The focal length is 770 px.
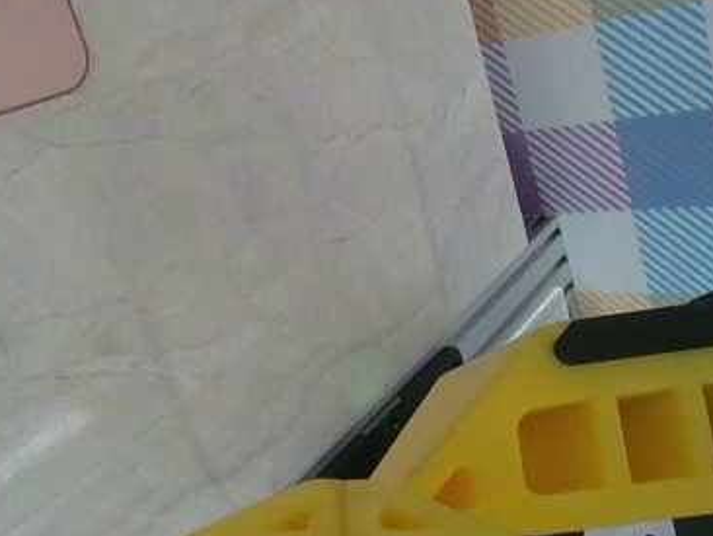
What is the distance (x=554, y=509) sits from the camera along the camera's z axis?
97 millimetres

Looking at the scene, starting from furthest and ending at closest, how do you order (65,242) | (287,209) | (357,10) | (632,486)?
(357,10) > (287,209) > (65,242) > (632,486)

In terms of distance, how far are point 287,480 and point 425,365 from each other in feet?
0.513

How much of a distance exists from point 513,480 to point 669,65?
0.616 metres

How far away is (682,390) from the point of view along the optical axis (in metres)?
0.100

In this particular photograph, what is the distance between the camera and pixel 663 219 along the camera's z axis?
2.293ft

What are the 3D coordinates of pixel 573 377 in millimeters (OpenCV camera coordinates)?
(28, 14, 101)

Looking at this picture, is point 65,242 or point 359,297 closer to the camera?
point 65,242

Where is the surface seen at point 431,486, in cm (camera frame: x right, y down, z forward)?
(0.9, 2.7, 9.8)

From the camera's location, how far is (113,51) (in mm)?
385

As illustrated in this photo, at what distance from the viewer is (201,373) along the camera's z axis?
0.432 meters

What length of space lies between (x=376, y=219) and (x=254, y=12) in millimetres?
169

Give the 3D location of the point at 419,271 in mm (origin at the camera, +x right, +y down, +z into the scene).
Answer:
(48, 3, 586)

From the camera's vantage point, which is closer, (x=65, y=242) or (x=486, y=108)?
(x=65, y=242)

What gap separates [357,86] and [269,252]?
0.464ft

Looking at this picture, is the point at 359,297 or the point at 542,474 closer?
the point at 542,474

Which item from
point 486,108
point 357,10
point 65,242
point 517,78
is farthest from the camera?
point 517,78

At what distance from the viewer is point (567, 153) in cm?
72.1

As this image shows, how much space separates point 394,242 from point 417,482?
1.533 feet

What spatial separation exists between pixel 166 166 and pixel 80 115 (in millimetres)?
55

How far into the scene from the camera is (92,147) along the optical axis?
0.377m

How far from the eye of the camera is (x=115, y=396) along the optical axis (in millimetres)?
392

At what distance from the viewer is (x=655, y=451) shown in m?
0.103
